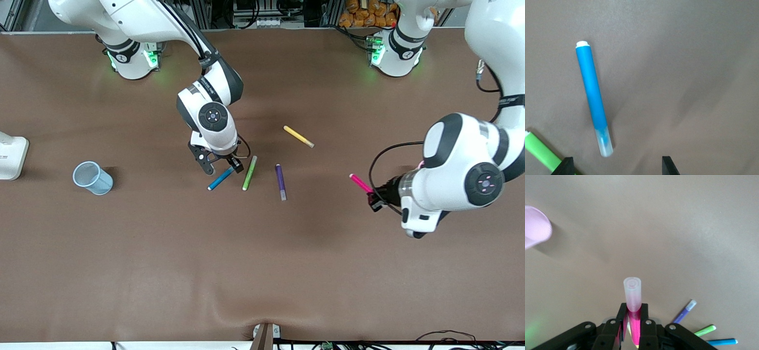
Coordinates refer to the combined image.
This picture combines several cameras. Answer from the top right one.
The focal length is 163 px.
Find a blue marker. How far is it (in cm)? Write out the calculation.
Location: (593, 98)
Endpoints: (581, 41), (606, 157)
Apparent size = sqrt((606 - 581)^2 + (157 - 41)^2) = 119 px
True size: about 13.0 cm
Depth = focal length * true size / apparent size = 163 * 13.0 / 119 = 17.8 cm
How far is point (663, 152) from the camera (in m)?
0.210
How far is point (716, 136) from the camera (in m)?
0.215
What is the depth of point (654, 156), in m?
0.210
